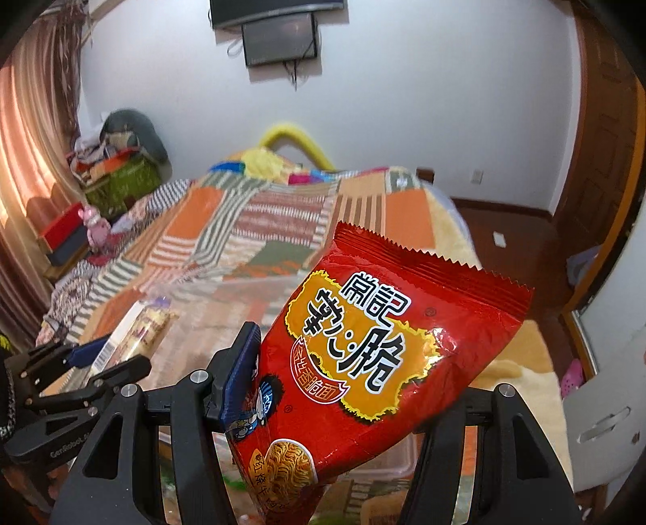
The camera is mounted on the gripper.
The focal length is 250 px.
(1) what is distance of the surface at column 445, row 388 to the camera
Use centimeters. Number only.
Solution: 5.8
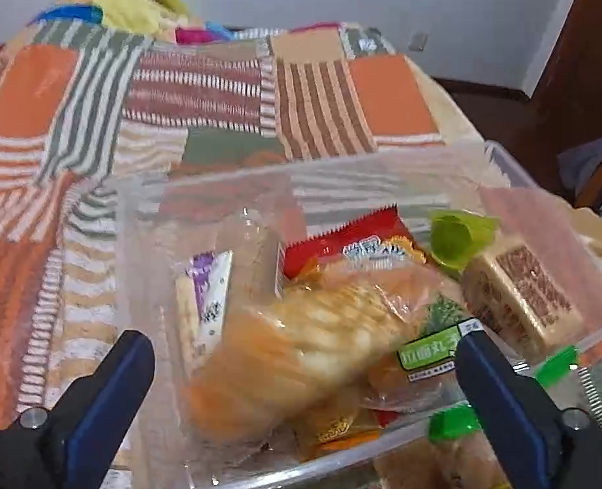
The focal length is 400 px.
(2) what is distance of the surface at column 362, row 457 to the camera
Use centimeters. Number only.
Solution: 12.4
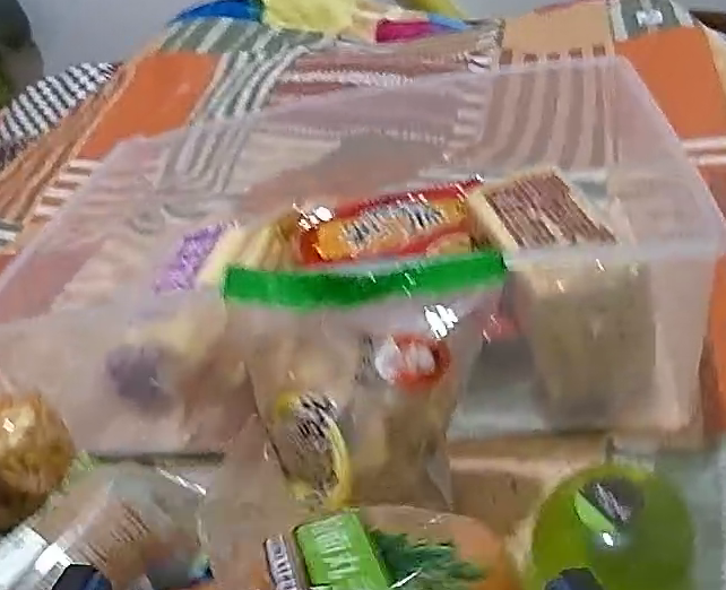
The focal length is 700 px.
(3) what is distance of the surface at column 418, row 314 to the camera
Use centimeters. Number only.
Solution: 16.4
